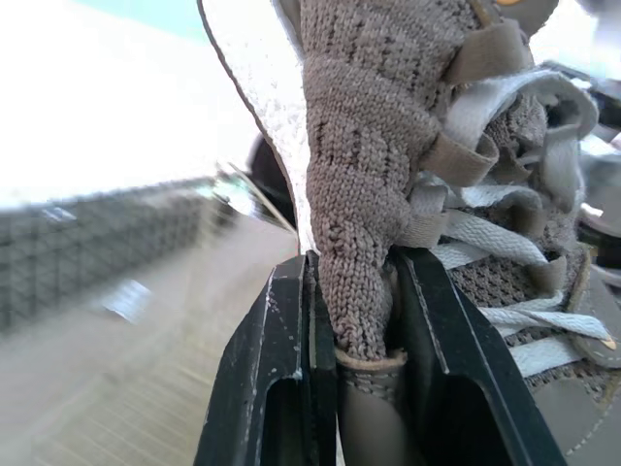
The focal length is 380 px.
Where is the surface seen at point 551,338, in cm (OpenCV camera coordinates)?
(6.1, 2.7, 9.7)

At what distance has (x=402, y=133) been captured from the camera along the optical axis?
0.239 ft

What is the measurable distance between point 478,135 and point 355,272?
38 millimetres

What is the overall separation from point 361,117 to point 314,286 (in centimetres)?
3.3

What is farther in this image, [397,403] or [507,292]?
[507,292]

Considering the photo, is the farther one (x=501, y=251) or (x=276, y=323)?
(x=501, y=251)

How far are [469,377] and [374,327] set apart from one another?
0.017 meters

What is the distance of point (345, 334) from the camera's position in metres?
0.066

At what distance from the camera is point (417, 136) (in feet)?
0.241

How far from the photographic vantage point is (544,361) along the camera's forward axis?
94 millimetres

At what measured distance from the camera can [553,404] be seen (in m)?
0.094

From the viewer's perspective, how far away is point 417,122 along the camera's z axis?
7.3 cm

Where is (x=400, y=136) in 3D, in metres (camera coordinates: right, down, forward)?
(0.017, -0.019, 0.073)

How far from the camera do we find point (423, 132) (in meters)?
0.073

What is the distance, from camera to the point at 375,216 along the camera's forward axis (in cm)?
7.0

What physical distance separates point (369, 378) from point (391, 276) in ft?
0.068

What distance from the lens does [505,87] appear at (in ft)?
0.272

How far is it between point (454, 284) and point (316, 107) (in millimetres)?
42

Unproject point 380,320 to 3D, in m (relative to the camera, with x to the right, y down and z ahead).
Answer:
(0.012, 0.016, 0.068)

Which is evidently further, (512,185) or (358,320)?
(512,185)
